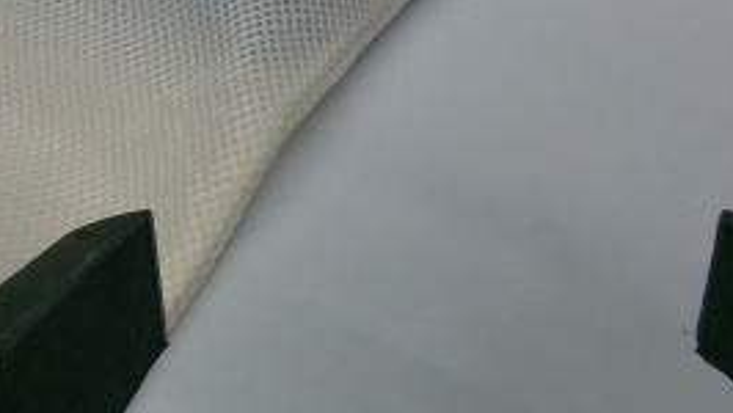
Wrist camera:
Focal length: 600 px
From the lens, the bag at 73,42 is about 23.2 cm away.
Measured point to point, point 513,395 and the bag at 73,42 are 20.4 cm apart.
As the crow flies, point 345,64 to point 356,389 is 12.8 cm.
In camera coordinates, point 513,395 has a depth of 16.5 cm.
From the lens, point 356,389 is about 16.4 cm away.
